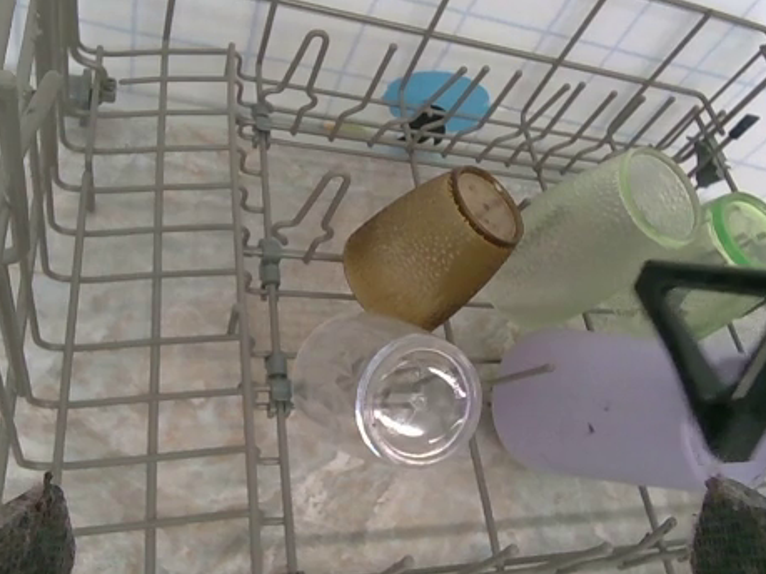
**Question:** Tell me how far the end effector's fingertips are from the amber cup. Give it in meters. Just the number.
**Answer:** 0.238

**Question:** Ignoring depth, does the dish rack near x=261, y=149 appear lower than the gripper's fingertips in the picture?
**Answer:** no

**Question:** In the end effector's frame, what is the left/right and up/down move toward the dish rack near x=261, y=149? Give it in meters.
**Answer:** left 0.082 / down 0.047

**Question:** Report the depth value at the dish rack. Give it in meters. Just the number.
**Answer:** 0.454

